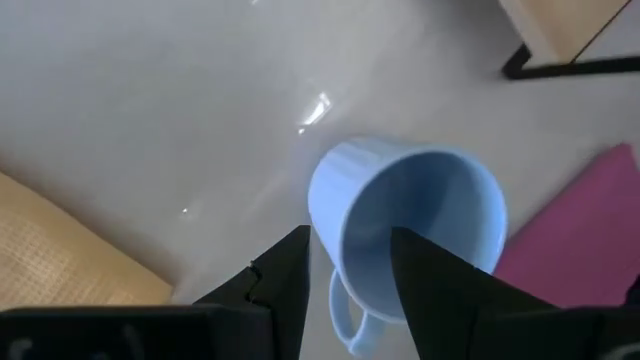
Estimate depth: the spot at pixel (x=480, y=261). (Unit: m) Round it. 0.15 meters.
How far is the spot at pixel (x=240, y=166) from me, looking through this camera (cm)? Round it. 23 centimeters.
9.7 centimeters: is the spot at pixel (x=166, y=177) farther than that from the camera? Yes.
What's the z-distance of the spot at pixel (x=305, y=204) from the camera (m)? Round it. 0.25 meters.
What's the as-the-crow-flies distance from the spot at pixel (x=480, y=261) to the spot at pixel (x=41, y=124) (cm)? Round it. 26 centimeters.
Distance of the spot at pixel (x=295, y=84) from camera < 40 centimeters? Yes.
